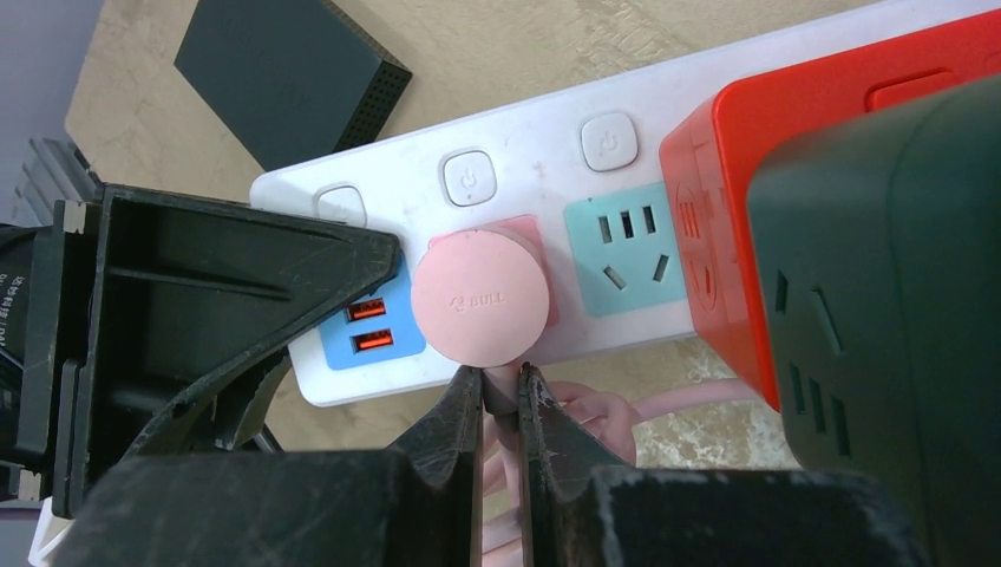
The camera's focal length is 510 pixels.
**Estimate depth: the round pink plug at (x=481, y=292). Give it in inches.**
5.1 in

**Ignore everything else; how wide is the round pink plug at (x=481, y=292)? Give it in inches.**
1.4 in

